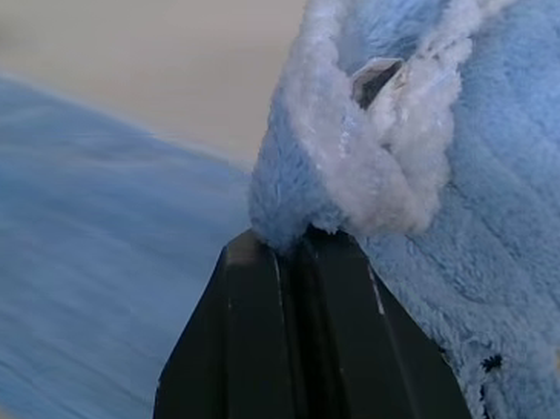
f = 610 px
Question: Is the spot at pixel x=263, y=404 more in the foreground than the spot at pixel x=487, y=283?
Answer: yes

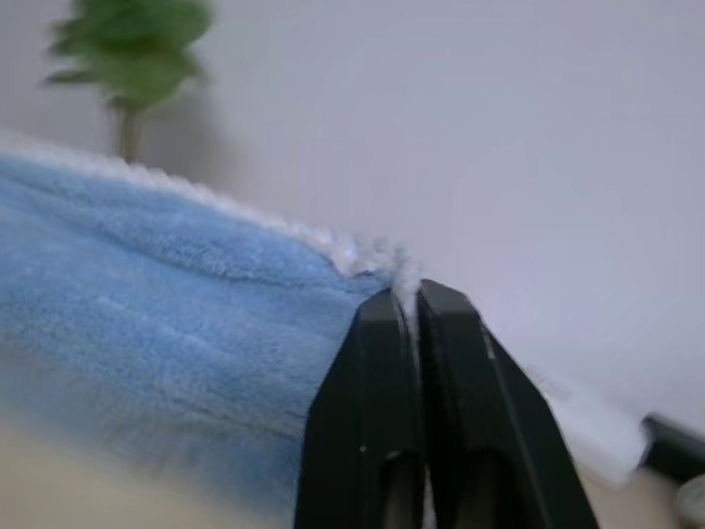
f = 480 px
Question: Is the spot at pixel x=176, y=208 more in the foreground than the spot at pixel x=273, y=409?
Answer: no

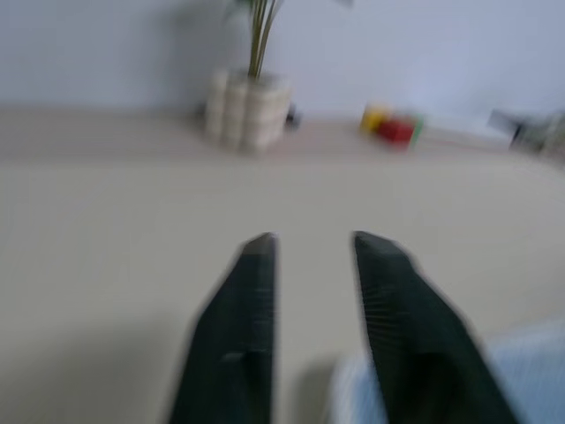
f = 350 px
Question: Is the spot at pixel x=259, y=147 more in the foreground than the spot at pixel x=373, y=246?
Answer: no

